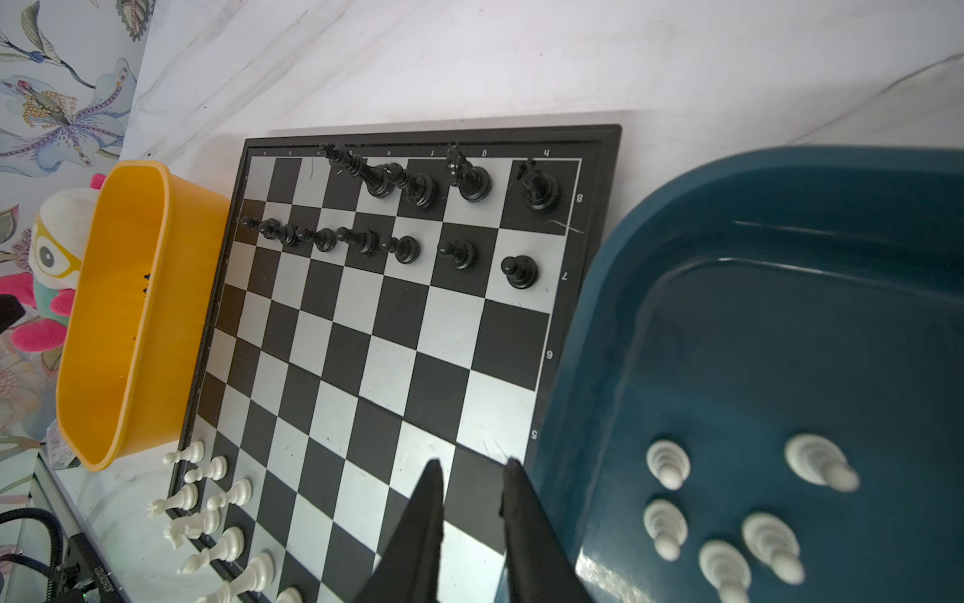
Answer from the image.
Which way the board located at (373, 365) moves to reach the white pawn located at (186, 499), left or right in the image: left.
In distance from the camera, the board located at (373, 365) compared with the blue tray located at (768, 319) is farther.
Which way the board located at (373, 365) moves to reach the blue tray located at (768, 319), left or right in the image: right.
Pushing the blue tray located at (768, 319) to the white pawn located at (186, 499) moves it, in depth from the camera, farther
Toward the board located at (373, 365), the white pawn located at (186, 499) must move in the image in this vertical direction: up.
